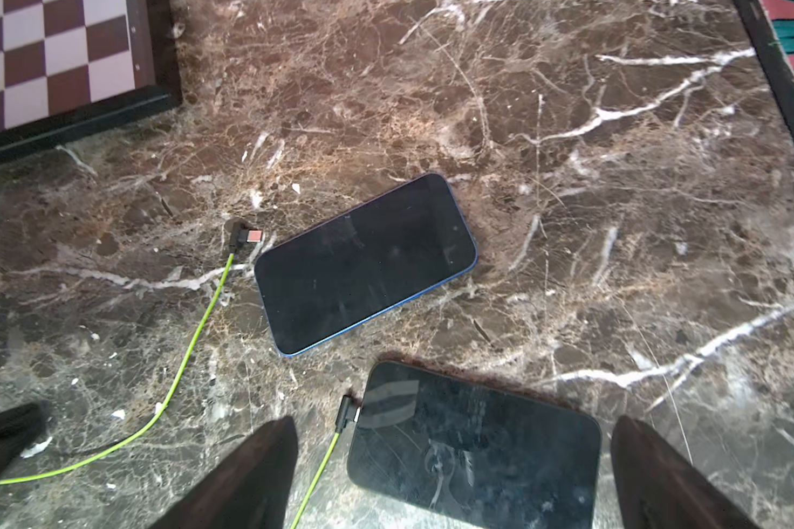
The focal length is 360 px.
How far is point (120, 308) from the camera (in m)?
0.26
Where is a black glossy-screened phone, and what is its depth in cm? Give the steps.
Pixel: (481, 455)
Endpoints: (356, 423), (595, 488)
Size in pixels = √((595 − 356)² + (488 − 423)²) = 248 px
Real size ≈ 14.8 cm
Distance from the camera = focal length × real size / size in pixels = 360 × 14.8 / 248 = 21.5 cm
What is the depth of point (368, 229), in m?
0.25
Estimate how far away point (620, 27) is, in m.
0.29
